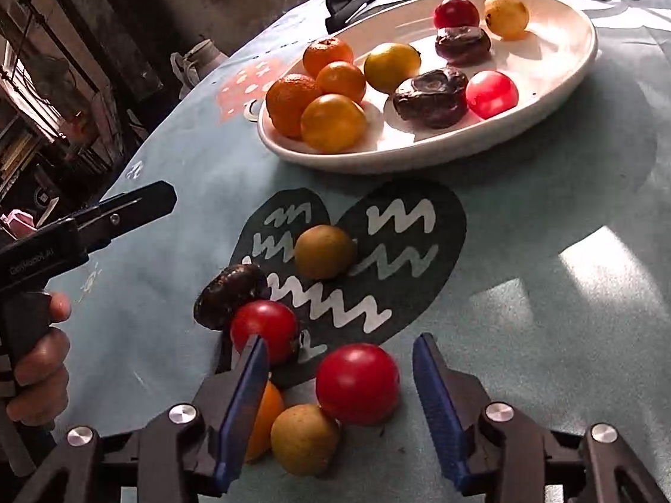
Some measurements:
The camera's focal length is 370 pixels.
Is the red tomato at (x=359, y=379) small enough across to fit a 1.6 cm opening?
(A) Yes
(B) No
B
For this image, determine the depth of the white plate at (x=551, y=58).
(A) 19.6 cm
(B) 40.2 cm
A
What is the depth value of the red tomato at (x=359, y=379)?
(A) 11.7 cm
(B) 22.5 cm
A
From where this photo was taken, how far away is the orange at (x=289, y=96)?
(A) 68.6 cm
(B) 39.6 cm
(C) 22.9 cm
C
